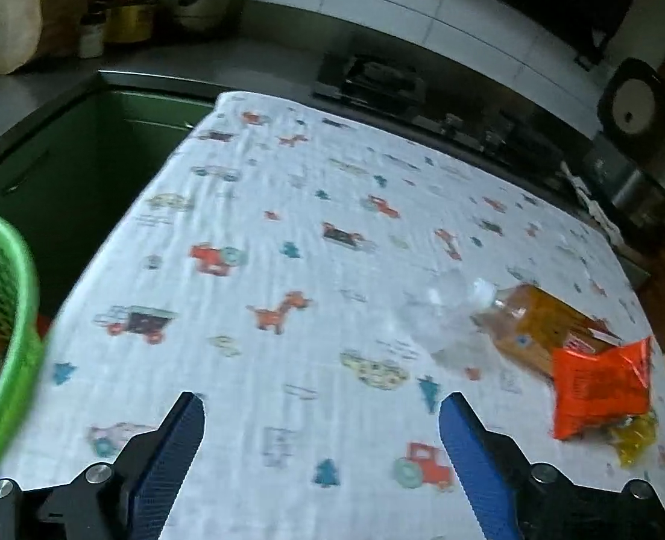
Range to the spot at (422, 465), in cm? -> The spot at (422, 465) sits about 22.2 cm away.
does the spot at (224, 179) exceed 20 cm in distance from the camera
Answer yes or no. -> Yes.
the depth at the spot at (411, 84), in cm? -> Roughly 81.6 cm.
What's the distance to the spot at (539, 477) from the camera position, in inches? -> It's 2.6 in away.
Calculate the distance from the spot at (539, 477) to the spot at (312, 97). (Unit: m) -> Close to 0.727 m.
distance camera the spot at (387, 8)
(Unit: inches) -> Around 35.7 in.
